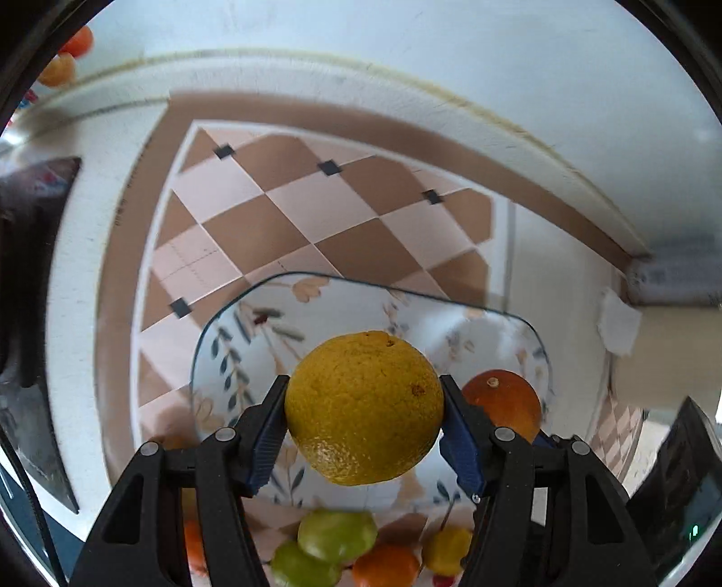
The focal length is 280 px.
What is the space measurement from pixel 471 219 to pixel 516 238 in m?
0.054

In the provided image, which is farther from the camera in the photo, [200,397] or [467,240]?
[467,240]

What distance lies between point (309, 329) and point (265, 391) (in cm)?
4.9

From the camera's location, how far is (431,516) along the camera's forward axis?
195mm

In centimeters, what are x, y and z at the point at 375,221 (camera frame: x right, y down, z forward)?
(0.9, -6.1, 19.2)

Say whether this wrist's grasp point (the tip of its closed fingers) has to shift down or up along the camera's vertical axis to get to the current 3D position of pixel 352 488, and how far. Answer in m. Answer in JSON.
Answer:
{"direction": "down", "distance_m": 0.097}

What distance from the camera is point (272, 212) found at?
0.576 ft

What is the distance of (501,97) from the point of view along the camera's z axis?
147 millimetres

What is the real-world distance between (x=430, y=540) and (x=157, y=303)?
0.318 m

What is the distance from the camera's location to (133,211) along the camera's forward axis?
0.488 feet

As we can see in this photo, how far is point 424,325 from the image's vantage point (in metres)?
0.180

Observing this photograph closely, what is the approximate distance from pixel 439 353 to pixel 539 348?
3.61 inches

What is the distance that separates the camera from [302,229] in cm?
18.0

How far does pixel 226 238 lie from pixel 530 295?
258 millimetres

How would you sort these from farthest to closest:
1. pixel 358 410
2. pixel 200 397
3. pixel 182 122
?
pixel 182 122 > pixel 200 397 > pixel 358 410

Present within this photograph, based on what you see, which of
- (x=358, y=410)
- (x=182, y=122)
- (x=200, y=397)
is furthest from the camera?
(x=182, y=122)

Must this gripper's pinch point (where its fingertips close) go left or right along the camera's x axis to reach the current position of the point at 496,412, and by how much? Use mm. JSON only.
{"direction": "right", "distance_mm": 66}

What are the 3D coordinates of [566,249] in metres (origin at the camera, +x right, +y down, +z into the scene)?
(0.227, -0.063, 0.243)

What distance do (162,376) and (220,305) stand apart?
0.070m

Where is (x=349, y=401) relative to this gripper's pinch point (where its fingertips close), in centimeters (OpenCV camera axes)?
(-0.4, -0.5, -4.8)

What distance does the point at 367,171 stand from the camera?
192mm

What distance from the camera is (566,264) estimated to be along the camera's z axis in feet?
0.793

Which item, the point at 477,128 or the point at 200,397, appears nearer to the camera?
the point at 200,397

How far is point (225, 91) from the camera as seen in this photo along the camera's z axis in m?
0.159

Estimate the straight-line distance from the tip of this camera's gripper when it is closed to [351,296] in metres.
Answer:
0.052

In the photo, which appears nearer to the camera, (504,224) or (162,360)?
(162,360)

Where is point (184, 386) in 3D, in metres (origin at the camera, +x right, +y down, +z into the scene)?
(-0.123, 0.055, 0.157)
